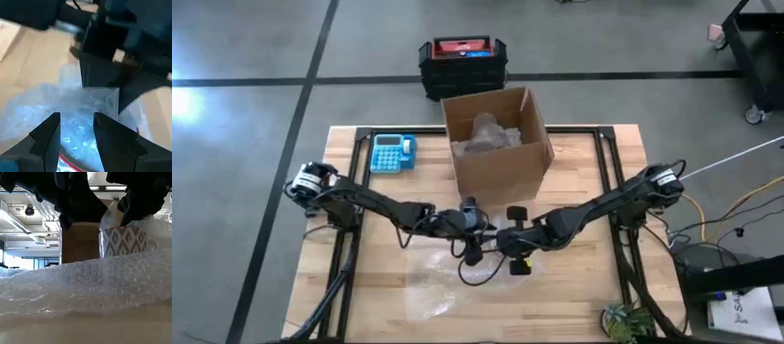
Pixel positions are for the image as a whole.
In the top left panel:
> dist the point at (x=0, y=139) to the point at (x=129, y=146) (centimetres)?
21.1 centimetres
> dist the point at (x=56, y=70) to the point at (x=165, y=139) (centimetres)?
22.8 centimetres
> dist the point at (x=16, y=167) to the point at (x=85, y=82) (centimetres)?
11.2 centimetres
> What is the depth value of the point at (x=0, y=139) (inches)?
8.7 inches
